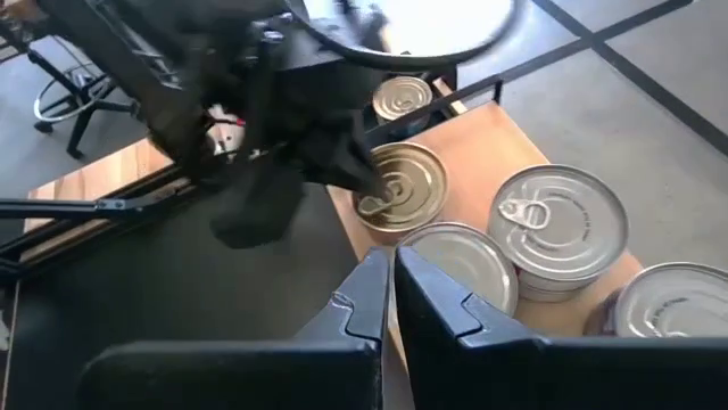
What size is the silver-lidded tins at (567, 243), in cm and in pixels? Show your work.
Actual size ≈ 9.2 cm
Edge pixels: (529, 167), (588, 285)
Apparent size = √((588 - 529)² + (285 - 167)²) = 132 px
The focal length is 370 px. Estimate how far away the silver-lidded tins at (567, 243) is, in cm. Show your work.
Distance = focal length × actual size / apparent size = 370 × 9.2 / 132 = 25.8 cm
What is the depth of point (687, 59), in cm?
164.4
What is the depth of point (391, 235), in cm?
32.1
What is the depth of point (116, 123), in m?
1.893
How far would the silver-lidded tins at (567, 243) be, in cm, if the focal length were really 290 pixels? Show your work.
Distance = focal length × actual size / apparent size = 290 × 9.2 / 132 = 20.2 cm
